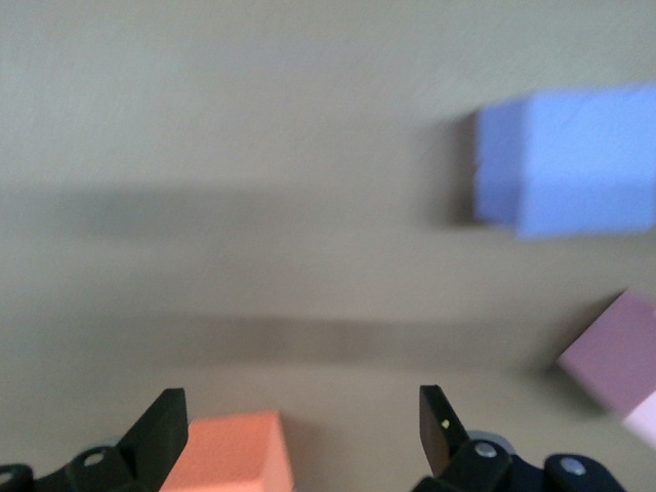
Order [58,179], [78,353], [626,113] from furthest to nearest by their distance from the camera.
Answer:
1. [78,353]
2. [58,179]
3. [626,113]

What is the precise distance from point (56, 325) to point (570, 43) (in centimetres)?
34.4

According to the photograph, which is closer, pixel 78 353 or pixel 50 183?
pixel 50 183

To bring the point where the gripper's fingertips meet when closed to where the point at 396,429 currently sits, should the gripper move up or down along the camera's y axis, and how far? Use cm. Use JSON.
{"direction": "down", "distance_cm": 6.3}

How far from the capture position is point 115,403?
264mm

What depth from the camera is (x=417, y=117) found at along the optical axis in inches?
8.60

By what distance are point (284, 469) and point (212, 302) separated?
122 mm

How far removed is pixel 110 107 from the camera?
8.61 inches

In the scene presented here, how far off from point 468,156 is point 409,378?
0.468ft

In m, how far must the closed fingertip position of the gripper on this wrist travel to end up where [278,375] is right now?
0.098

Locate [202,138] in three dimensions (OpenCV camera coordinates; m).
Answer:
(-0.072, -0.061, 0.222)

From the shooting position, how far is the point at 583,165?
16.7 centimetres

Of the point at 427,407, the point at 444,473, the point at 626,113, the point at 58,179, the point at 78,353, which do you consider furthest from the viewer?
the point at 78,353

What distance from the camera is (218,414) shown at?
0.865 ft

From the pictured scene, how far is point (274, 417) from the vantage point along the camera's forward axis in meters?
0.259

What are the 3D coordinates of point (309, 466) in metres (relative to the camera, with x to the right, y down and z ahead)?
(-0.015, 0.152, 0.274)

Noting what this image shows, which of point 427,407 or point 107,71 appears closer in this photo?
point 427,407

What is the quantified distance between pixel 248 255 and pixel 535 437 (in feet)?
0.733

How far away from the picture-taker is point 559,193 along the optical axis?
170 mm

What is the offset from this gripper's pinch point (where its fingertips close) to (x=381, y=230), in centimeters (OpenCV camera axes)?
(4.1, -7.0, 7.0)

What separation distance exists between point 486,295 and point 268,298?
13.3 cm

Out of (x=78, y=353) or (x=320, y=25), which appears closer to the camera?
(x=320, y=25)

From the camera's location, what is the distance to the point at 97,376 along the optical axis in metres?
0.259

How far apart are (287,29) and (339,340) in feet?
0.596

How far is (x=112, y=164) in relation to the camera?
0.226 meters

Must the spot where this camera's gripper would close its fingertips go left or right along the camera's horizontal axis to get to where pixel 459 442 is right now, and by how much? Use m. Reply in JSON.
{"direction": "right", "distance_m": 0.048}

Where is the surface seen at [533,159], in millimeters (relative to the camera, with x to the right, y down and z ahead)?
(86, -38, 168)
